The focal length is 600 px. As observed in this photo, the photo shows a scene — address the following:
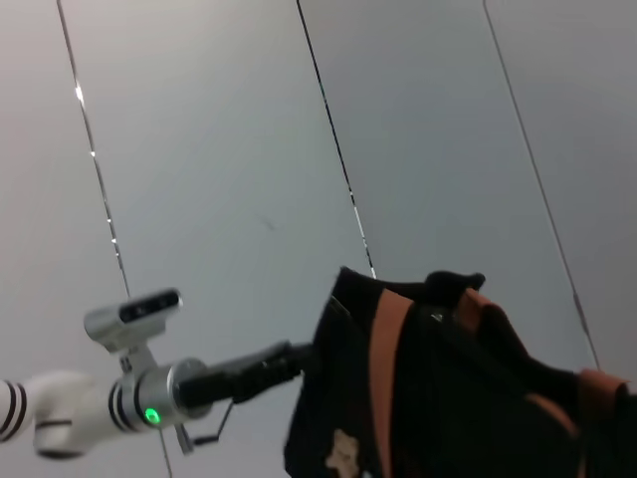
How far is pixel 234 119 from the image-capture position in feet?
3.19

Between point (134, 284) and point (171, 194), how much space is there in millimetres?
145

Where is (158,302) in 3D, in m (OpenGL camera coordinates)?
(-0.165, -0.061, -0.600)

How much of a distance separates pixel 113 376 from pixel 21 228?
23.9cm

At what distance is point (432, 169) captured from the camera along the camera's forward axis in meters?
0.84

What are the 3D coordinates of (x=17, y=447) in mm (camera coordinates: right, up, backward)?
(-401, -270, -792)

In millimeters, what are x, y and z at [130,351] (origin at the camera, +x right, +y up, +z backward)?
(-192, -109, -599)

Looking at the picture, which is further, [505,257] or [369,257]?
[369,257]

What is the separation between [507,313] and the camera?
0.78m

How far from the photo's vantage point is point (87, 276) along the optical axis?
853mm

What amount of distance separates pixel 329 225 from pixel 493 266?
1.009ft

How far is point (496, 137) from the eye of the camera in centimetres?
73.9

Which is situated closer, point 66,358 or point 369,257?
point 66,358

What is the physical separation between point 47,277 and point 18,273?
0.04 metres

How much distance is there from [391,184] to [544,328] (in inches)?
12.43

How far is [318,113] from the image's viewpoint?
1.03m

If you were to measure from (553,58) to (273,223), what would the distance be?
1.581 feet

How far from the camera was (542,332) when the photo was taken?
0.73 meters

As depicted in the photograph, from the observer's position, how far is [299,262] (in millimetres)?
970

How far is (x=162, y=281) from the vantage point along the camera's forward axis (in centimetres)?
88.9

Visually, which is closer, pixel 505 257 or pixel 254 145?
pixel 505 257
